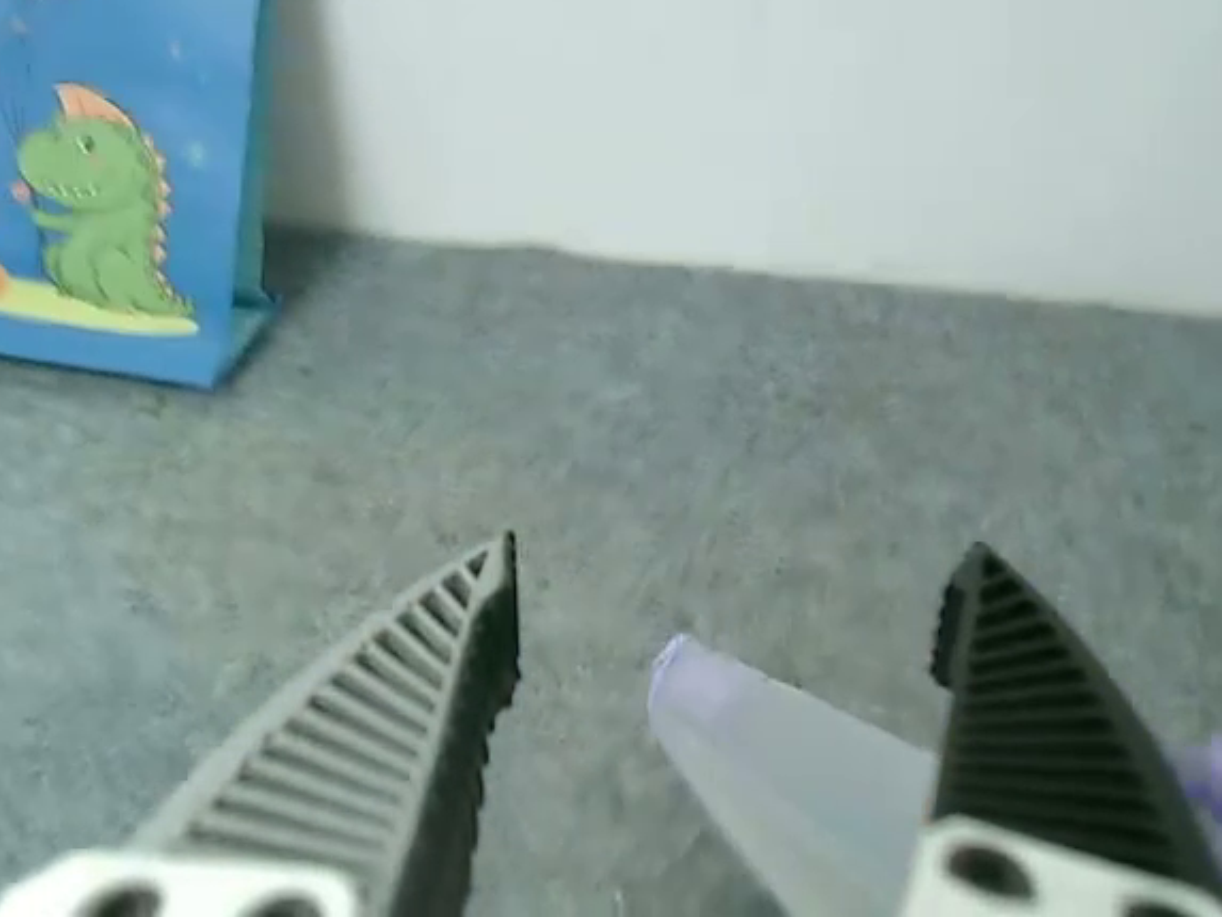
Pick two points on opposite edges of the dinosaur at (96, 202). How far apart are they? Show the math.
True size ≈ 10.5 cm
Edges: (72, 85), (118, 309)
Size in the image = √((118 − 72)² + (309 − 85)²) = 229 px
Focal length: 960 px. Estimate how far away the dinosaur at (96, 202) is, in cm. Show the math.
Distance = focal length × true size / size in the image = 960 × 10.5 / 229 = 44.0 cm
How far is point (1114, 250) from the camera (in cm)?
53.1
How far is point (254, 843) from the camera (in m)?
0.080
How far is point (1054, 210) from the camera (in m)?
0.520
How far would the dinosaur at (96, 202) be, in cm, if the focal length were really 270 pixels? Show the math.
Distance = focal length × true size / size in the image = 270 × 10.5 / 229 = 12.4 cm
